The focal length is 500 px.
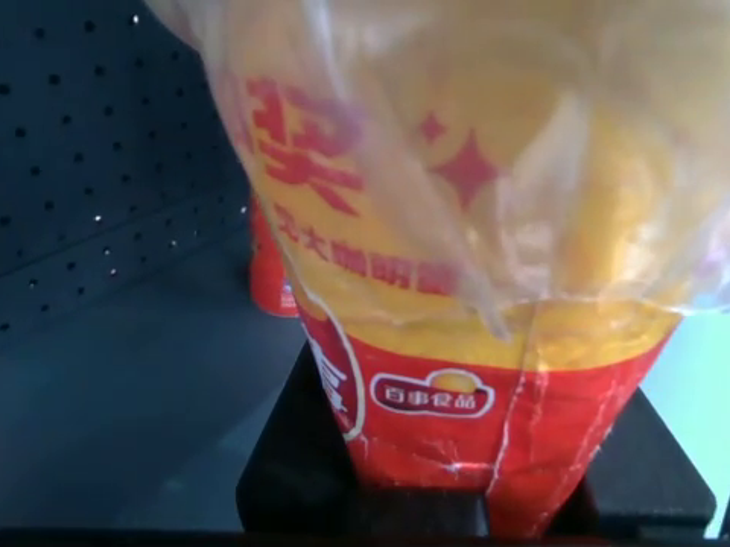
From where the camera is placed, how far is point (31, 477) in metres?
0.29

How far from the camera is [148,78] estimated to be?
0.32 metres

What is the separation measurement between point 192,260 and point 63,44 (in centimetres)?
19.0

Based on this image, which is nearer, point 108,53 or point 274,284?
point 108,53

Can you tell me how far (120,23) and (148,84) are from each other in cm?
4.0

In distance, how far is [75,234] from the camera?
344 mm

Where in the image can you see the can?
[525,306]

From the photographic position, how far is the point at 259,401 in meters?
0.34

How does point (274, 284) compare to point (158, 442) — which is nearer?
point (158, 442)

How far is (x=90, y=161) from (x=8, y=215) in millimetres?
54

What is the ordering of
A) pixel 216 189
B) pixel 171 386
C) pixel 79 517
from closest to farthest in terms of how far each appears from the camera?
pixel 79 517 < pixel 171 386 < pixel 216 189

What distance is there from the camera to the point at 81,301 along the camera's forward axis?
1.228 ft

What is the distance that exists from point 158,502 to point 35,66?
0.24m

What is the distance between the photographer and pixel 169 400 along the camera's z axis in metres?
0.34

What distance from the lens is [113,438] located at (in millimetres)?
312

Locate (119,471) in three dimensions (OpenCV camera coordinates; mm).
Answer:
(-141, 115, 298)

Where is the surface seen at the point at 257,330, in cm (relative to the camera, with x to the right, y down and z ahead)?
(-8.0, 4.4, 38.9)

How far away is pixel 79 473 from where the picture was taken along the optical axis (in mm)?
294
